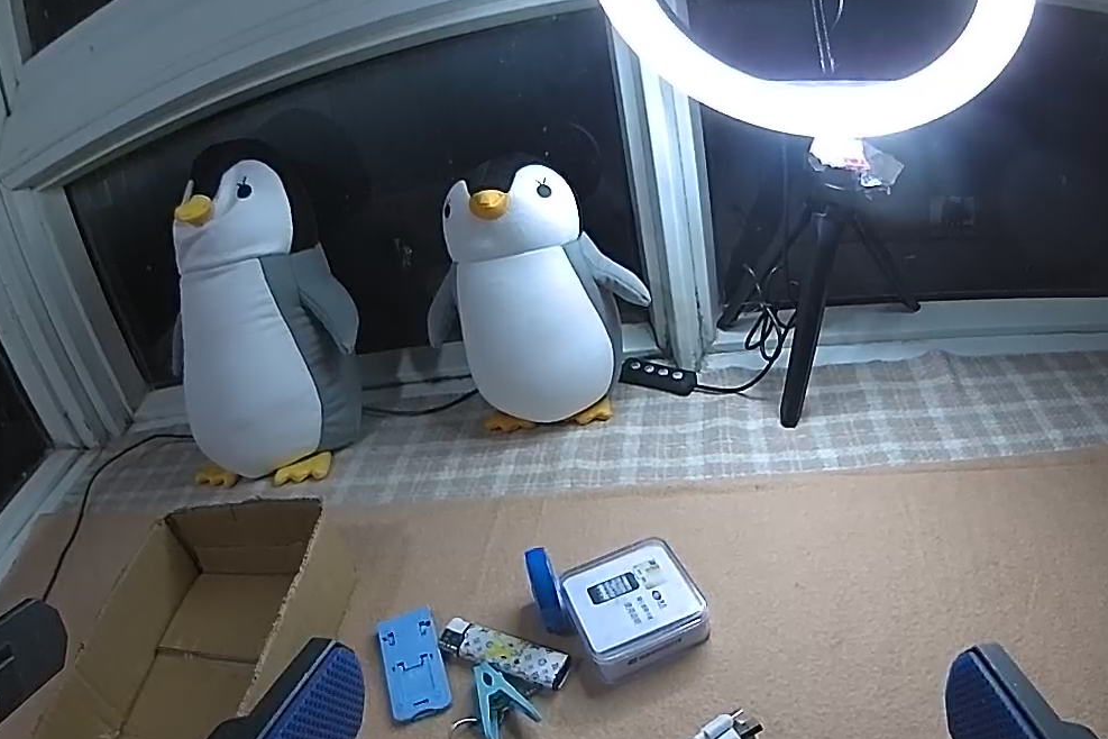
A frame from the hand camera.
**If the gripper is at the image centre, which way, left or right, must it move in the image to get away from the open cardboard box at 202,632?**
right

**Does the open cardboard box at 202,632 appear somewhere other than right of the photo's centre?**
yes

